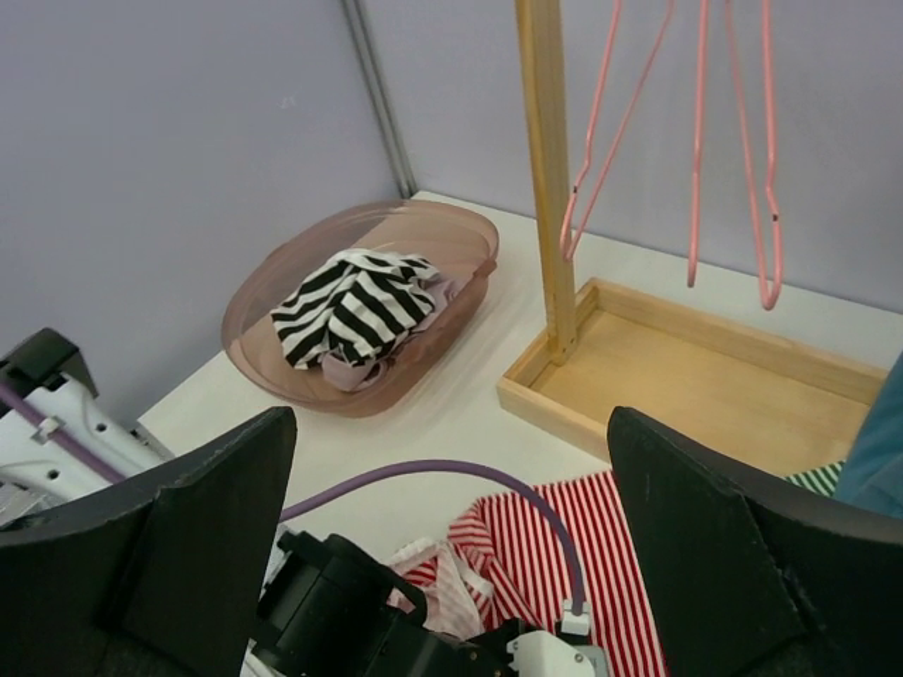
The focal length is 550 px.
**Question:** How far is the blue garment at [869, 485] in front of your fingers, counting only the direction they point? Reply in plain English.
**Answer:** Looks like 10.8 cm.

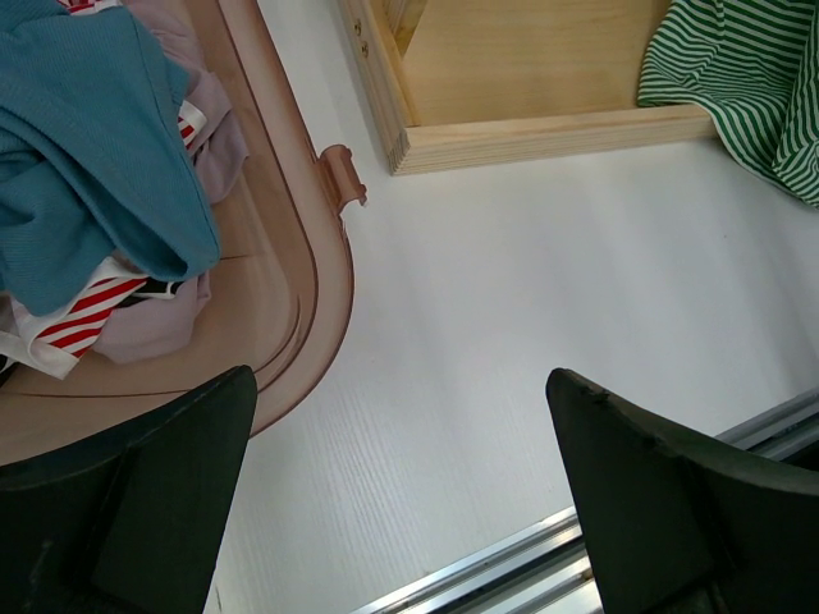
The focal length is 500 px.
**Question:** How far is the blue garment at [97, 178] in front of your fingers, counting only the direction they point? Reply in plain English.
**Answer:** Looks like 11.6 cm.

